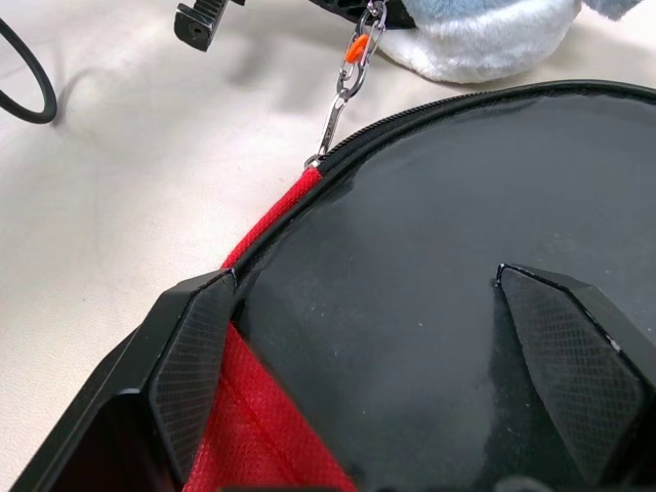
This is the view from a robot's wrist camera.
Along the viewing direction, how far away is pixel (x=397, y=254), in mm? Number only. -> 110
Estimate the camera's range to pixel (x=256, y=320). Give it in mm. Number only. -> 101
In three-dimensional space, how far apart are pixel (x=111, y=127) and pixel (x=638, y=252), in mm? Number only. -> 189
What's the 3D distance pixel (x=39, y=222) to pixel (x=256, y=320), in mm? Number only. -> 95
Tell me how far it is between pixel (x=75, y=306) and pixel (x=382, y=246). Give it in mm. Number only. -> 94
How much distance separates the camera from pixel (x=638, y=252), in mm? Number only. -> 111
Relative to the camera, is pixel (x=111, y=127) nearer than pixel (x=39, y=222)? Yes or no? -> No.
